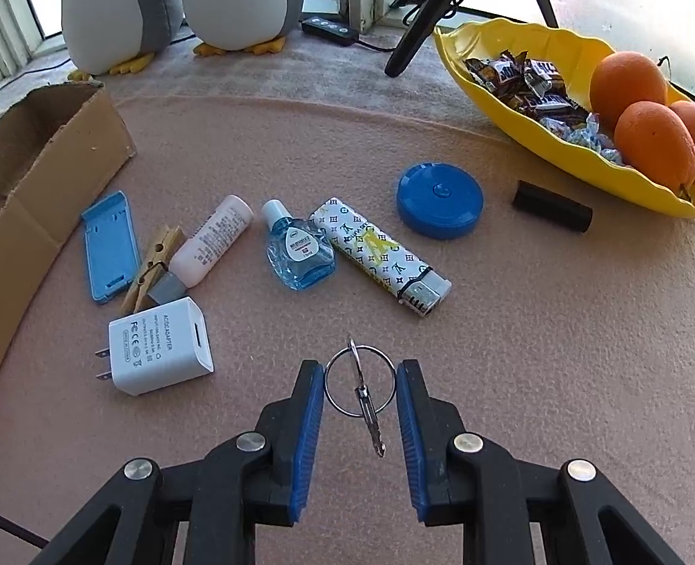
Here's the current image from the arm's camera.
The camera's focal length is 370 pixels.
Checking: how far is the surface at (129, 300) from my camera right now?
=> 17.7 centimetres
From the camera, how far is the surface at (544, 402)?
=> 15.6 centimetres
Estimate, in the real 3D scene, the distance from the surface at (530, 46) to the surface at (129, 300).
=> 37.2 centimetres
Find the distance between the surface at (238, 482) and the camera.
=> 6.7 centimetres
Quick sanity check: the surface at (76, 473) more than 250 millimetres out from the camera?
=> no
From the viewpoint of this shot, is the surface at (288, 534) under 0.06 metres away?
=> no
